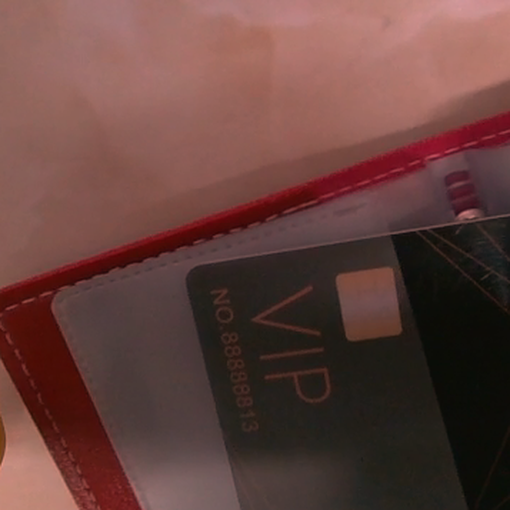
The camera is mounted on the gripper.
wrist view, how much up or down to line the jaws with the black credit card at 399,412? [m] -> up 0.006
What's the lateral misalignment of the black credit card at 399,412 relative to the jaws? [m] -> right 0.019
